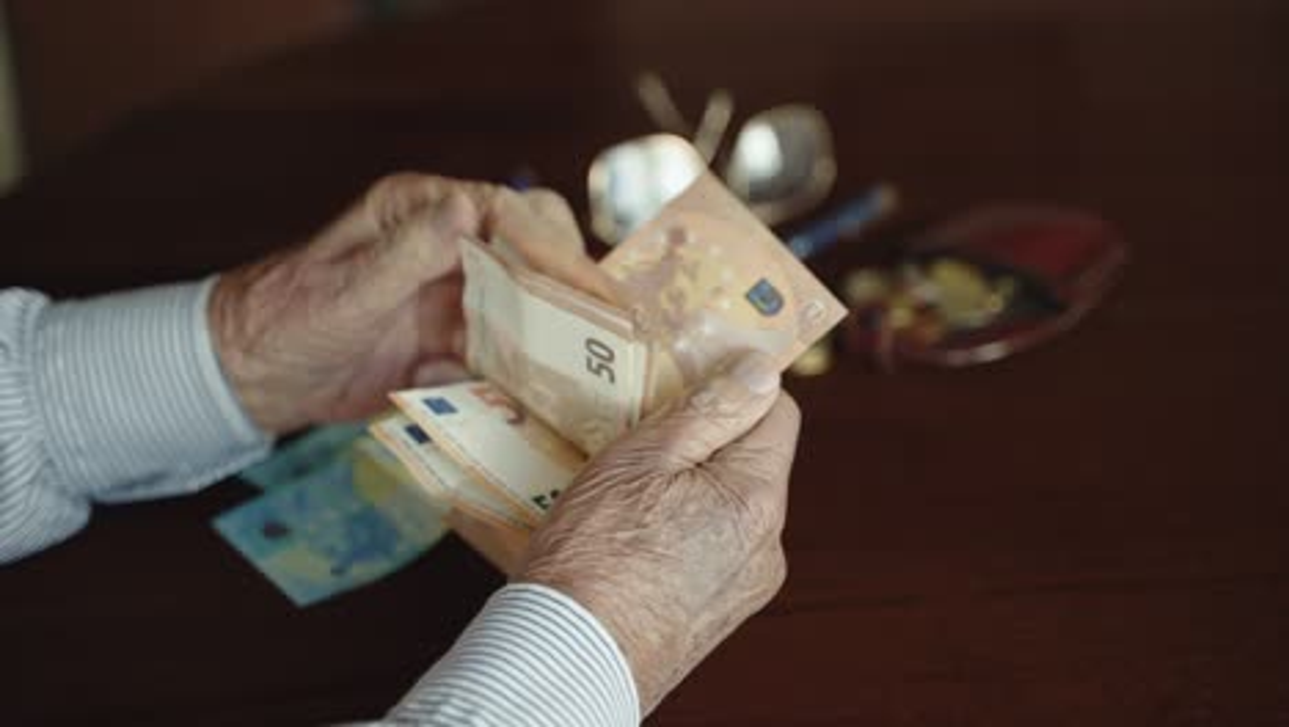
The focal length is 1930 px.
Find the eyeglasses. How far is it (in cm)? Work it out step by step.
Pixel: (750, 166)
Endpoints: (588, 177), (830, 147)
Size in the image = √((830 - 588)² + (177 - 147)²) = 244 px
True size ≈ 13.0 cm
Depth = focal length × true size / size in the image = 1930 × 13.0 / 244 = 102.8 cm
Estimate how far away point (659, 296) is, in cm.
81.6
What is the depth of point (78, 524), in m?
0.835
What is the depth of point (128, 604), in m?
0.796
